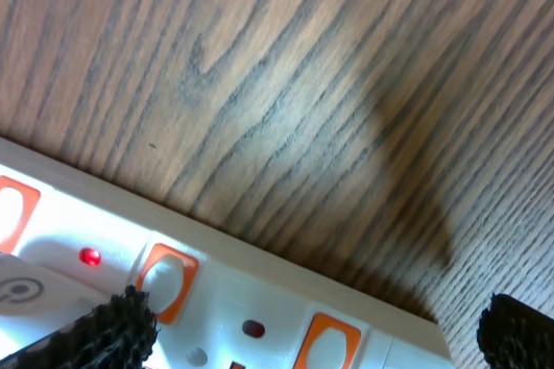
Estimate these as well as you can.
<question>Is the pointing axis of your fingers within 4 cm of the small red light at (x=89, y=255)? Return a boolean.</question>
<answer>False</answer>
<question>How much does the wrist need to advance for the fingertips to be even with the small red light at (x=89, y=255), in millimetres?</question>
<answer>12 mm</answer>
